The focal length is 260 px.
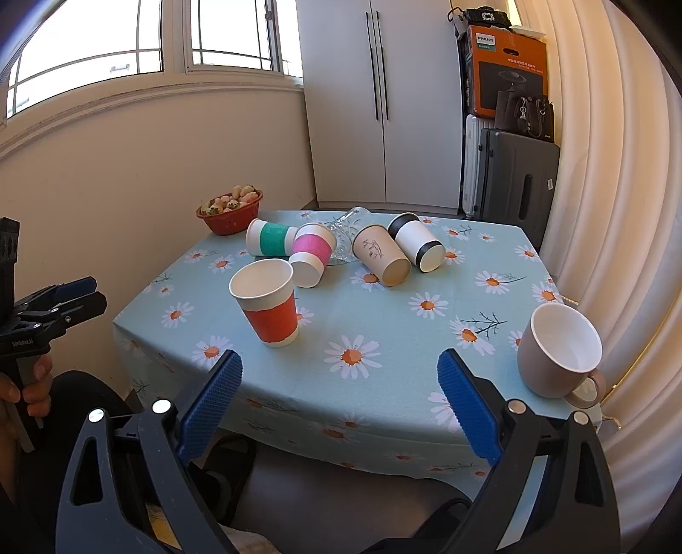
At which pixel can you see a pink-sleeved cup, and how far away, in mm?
(311,253), 392 mm

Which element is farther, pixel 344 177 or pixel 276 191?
pixel 344 177

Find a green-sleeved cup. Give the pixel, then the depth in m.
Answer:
(271, 238), 0.465 m

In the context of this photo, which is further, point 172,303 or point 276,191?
point 276,191

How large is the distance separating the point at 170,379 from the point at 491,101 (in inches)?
63.80

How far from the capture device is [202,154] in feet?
2.753

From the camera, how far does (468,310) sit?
0.335m

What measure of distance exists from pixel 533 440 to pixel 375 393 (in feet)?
0.715

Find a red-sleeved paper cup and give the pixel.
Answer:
(267,304)

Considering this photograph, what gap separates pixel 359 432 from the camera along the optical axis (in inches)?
9.93

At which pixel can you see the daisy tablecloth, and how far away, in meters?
[384, 384], 0.262 meters

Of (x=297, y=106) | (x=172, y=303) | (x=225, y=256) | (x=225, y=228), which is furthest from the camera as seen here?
(x=297, y=106)

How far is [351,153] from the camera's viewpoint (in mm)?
1600

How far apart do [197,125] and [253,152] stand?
40.5 centimetres

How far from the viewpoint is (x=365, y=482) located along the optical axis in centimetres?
48.4

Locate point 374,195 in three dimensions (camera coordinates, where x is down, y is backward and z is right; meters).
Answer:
(-0.615, -1.743, 0.256)

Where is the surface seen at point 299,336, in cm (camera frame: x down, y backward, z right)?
(6.8, -33.3, -5.1)

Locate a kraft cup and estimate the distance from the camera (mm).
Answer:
(382, 255), 378 mm

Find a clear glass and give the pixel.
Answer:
(345, 232)

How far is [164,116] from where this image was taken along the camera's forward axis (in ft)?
1.992

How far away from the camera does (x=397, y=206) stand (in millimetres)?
1736

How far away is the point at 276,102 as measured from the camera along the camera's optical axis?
3.952ft

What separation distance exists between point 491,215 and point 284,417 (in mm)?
1260
